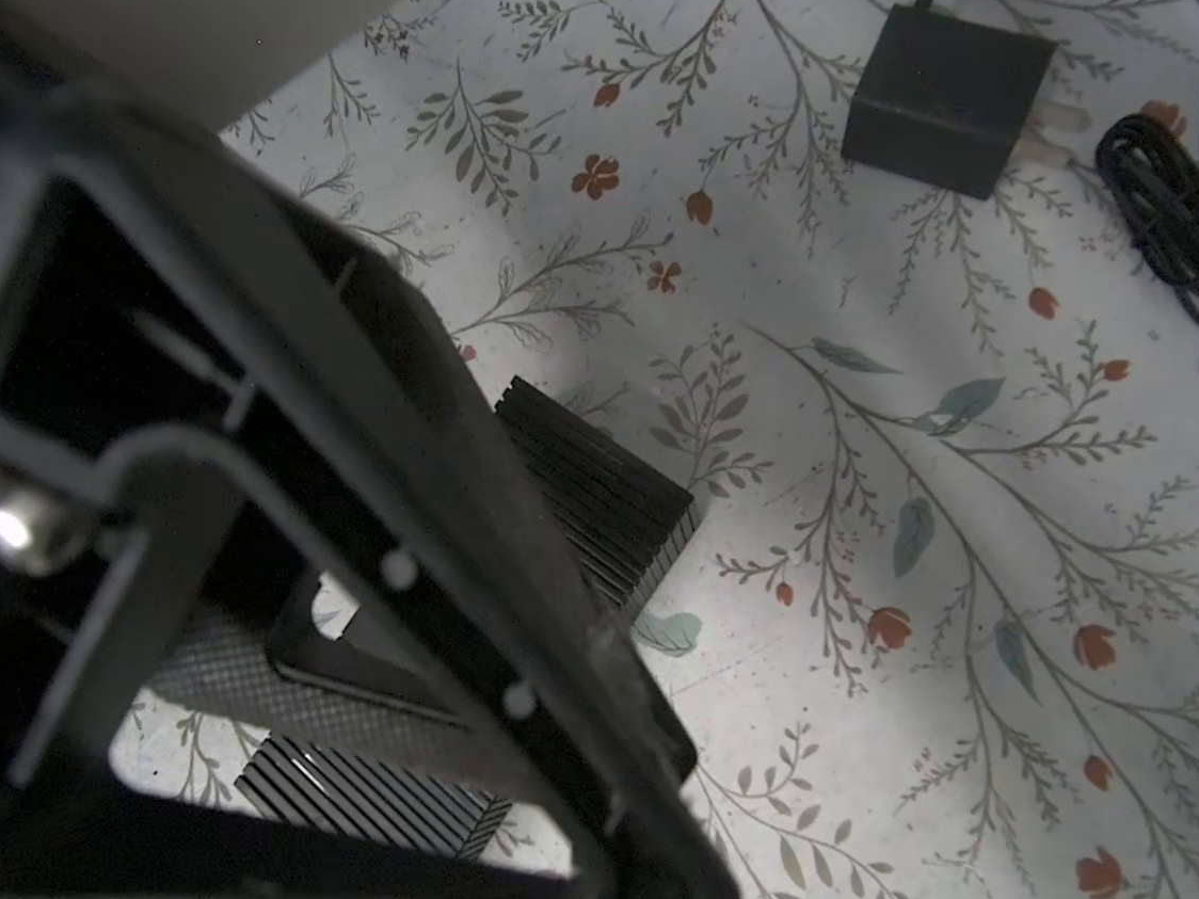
How wide do my fingers need to spread to hold the power adapter? In centimeters, please. Return JSON. -> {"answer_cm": 4.8}
Guess how far the power adapter is from the lens. In centimeters, please. Return JSON. -> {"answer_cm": 20.9}
